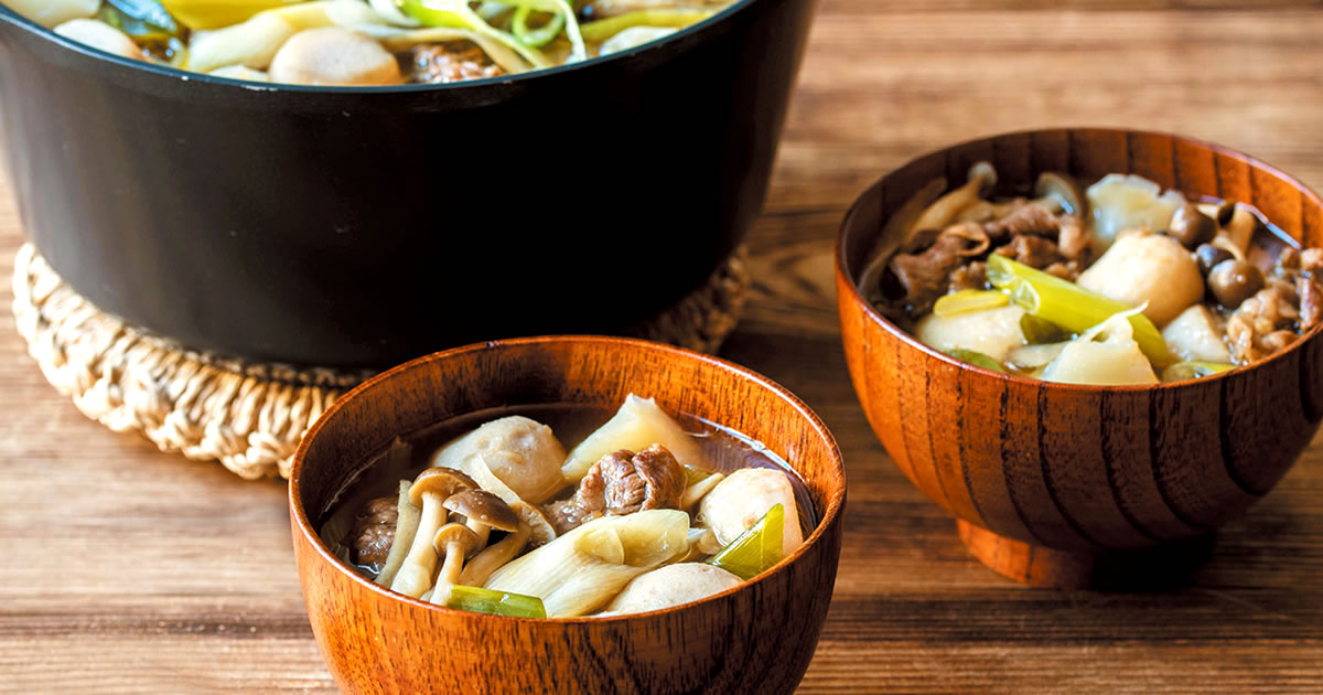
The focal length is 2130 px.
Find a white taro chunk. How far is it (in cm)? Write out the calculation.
Pixel: (670, 587)
Endpoints: (601, 613), (734, 575)
Size in pixels = √((734 − 601)² + (613 − 575)²) = 138 px
Real size ≈ 2.8 cm
Depth = focal length × real size / size in pixels = 2130 × 2.8 / 138 = 43.2 cm
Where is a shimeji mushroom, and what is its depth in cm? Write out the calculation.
Pixel: (428, 527)
Endpoints: (406, 595), (444, 469)
Size in pixels = √((444 − 406)² + (595 − 469)²) = 132 px
Real size ≈ 2.7 cm
Depth = focal length × real size / size in pixels = 2130 × 2.7 / 132 = 43.6 cm
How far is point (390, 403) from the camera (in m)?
0.473
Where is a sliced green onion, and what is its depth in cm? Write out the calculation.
Pixel: (1071, 305)
Endpoints: (988, 267), (1170, 352)
Size in pixels = √((1170 − 988)² + (352 − 267)²) = 201 px
Real size ≈ 5.0 cm
Depth = focal length × real size / size in pixels = 2130 × 5.0 / 201 = 53.0 cm
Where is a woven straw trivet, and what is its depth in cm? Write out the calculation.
Pixel: (240, 392)
Endpoints: (45, 376), (733, 329)
Size in pixels = √((733 − 45)² + (376 − 329)²) = 690 px
Real size ≈ 19.0 cm
Depth = focal length × real size / size in pixels = 2130 × 19.0 / 690 = 58.7 cm
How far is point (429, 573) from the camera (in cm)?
43.5
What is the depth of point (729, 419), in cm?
48.4
